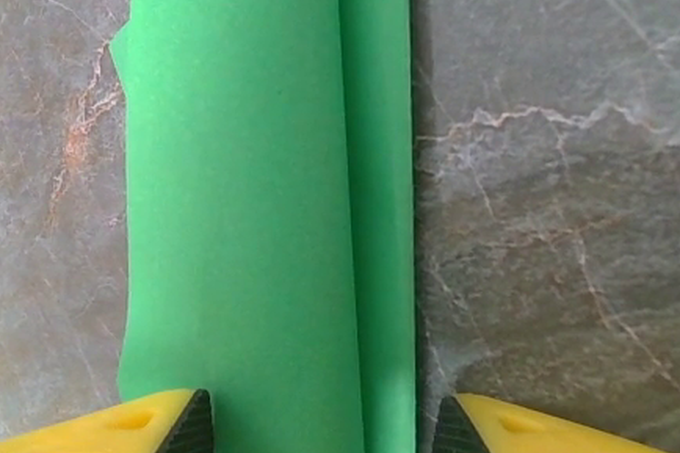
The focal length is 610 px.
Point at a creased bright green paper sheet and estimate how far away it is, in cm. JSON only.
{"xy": [262, 54], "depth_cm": 7.6}
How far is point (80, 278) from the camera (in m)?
0.162
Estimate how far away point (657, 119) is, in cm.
6.5
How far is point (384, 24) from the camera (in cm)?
7.8
